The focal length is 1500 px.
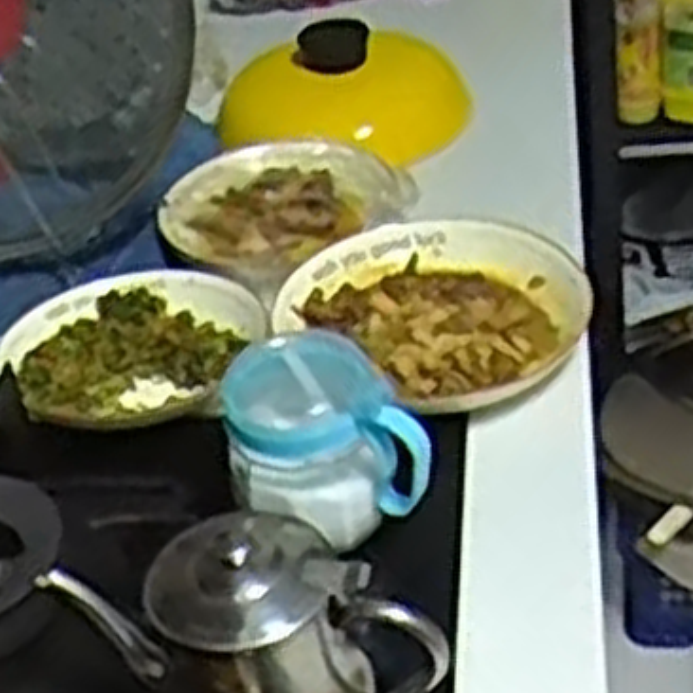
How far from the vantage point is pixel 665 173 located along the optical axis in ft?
6.41

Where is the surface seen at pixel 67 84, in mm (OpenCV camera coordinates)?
(-216, -202, 1145)

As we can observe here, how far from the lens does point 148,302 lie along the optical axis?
99.6cm

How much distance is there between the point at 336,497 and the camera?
0.78 meters

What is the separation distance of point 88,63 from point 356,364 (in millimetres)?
460

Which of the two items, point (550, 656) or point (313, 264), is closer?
point (550, 656)

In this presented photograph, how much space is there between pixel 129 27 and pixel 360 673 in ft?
1.94

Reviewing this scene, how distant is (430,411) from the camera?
0.88m

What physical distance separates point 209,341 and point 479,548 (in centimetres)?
23.4

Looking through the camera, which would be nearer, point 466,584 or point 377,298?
point 466,584

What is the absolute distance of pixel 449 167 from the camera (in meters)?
1.48

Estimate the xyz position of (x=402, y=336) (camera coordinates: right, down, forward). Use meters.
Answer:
(0.034, -0.006, 0.916)

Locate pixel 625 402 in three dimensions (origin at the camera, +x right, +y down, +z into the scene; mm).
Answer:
(321, 64, 1743)

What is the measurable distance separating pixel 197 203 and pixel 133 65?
11.7cm

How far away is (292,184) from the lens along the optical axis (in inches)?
43.00

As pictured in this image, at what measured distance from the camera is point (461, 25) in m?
1.41

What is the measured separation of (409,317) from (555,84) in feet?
1.65

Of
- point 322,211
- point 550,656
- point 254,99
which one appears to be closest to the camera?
point 550,656

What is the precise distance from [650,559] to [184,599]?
3.511 feet

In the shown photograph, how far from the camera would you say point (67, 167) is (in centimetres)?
111.3

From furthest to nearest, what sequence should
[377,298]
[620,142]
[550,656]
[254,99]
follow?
1. [620,142]
2. [254,99]
3. [377,298]
4. [550,656]

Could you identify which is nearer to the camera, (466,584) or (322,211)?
(466,584)

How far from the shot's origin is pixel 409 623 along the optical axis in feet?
2.11
